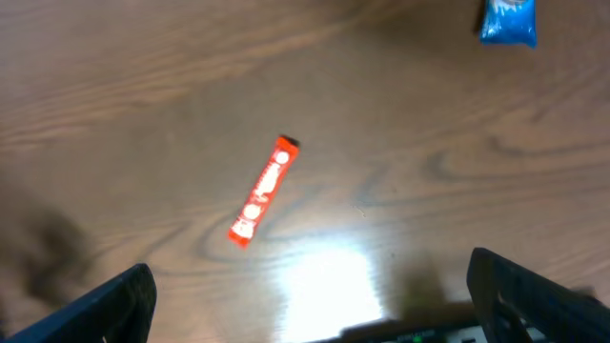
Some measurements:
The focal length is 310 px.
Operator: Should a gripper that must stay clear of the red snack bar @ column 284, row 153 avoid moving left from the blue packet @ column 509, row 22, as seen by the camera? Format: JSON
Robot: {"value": "yes"}
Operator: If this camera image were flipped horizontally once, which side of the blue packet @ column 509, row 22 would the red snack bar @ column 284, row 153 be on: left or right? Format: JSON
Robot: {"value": "right"}
